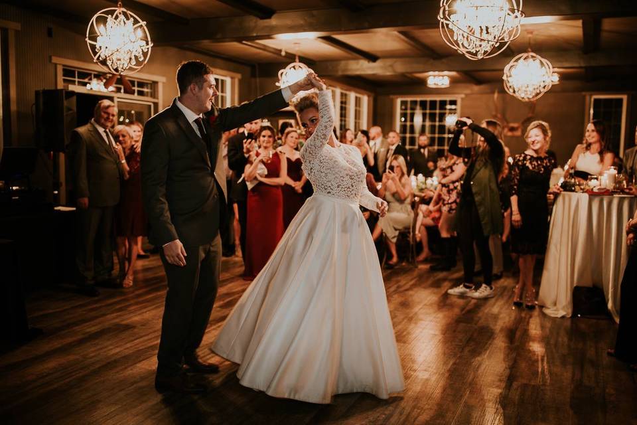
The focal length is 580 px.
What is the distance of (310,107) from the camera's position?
9.98ft

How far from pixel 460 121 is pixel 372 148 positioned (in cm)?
494

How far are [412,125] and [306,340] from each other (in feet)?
47.4

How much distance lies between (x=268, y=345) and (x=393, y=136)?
686cm

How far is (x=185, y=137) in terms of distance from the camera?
9.09ft

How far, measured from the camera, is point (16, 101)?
6.75 meters

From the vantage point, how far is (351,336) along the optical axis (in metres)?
2.92

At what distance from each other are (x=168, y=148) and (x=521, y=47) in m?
8.45

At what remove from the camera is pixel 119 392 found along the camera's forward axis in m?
2.97

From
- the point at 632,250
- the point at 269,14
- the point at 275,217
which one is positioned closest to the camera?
the point at 632,250

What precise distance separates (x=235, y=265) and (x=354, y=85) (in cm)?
935

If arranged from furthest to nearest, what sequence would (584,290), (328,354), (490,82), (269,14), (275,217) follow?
(490,82), (269,14), (275,217), (584,290), (328,354)

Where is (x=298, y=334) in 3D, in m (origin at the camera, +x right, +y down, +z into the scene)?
(-0.09, 0.59, 2.78)

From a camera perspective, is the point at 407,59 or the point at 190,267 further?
the point at 407,59

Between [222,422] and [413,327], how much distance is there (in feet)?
6.63

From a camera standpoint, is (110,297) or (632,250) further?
(110,297)

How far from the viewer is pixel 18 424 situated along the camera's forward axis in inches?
103

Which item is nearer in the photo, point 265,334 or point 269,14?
point 265,334

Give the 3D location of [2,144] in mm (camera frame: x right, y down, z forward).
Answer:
(-3662, -789, 6719)

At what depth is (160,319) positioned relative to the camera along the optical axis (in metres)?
4.32

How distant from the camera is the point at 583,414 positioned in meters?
2.86

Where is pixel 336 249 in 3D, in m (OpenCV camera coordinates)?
(0.09, 0.19, 2.92)

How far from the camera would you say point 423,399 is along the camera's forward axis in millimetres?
2980
